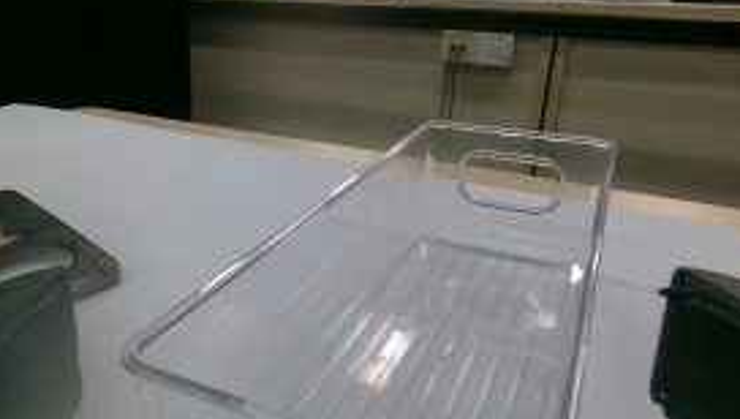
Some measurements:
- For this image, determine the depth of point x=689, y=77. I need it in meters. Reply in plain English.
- The estimated depth of point x=689, y=77 from the camera is 1.388 meters.
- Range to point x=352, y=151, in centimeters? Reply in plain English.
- The range from the camera to point x=352, y=151 is 61.5 centimeters.
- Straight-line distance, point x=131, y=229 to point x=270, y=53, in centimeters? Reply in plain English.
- A string stretched from point x=131, y=229 to point x=270, y=53 would measure 143.9 centimeters.
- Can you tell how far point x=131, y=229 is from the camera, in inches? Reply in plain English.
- The depth of point x=131, y=229 is 14.4 inches.
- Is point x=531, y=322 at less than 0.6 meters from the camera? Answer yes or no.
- Yes
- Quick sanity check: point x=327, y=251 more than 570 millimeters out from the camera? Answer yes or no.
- No
